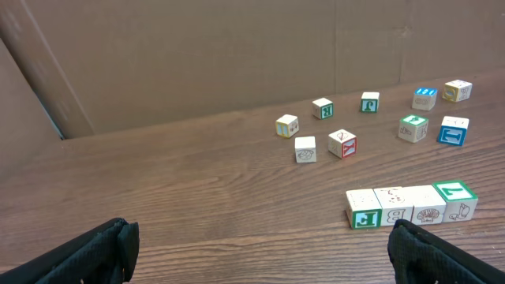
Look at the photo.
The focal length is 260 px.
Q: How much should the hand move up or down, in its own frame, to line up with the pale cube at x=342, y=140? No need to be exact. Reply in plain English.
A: Move 0.09 m down.
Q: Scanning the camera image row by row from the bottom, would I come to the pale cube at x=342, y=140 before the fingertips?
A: No.
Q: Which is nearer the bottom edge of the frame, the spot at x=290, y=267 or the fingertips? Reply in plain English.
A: The spot at x=290, y=267 is closer to the bottom edge than the fingertips.
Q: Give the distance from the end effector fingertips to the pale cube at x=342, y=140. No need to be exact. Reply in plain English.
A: 0.31 m away.
